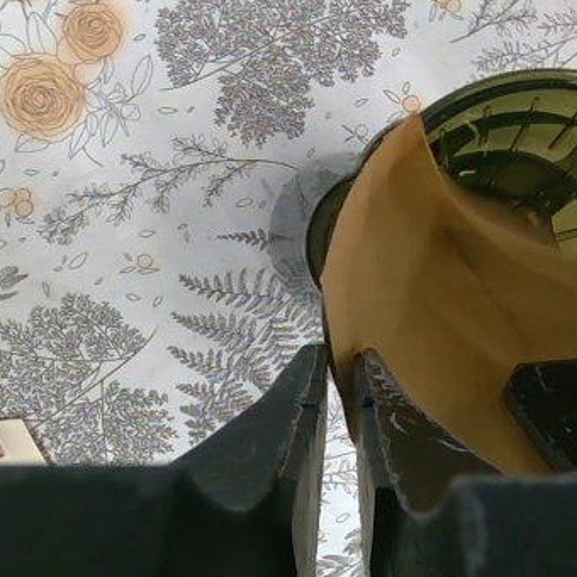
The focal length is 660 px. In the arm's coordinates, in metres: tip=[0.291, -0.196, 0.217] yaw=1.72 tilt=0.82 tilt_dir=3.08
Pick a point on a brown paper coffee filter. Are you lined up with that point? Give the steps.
Brown paper coffee filter: pixel (440, 277)
Going straight down, the gripper lands at: (338, 360)
Offset right in the picture ≈ 0.037 m
Offset up in the picture ≈ 0.016 m
Picture right, in the arm's axes = (cos(yaw), sin(yaw)) = (cos(1.72), sin(1.72)) = (-0.149, 0.989)
Picture up, in the arm's axes = (-sin(yaw), cos(yaw)) = (-0.989, -0.149)
Move = offset right × picture right + offset up × picture up = 0.037 × (-0.149, 0.989) + 0.016 × (-0.989, -0.149) = (-0.021, 0.034) m
Target = tip + move = (0.291, -0.196) + (-0.021, 0.034) = (0.270, -0.162) m
Distance to move = √((-0.021)² + 0.034²) = 0.040 m
Lined up (within 0.02 m)? 0.040 ≥ 0.02, so no
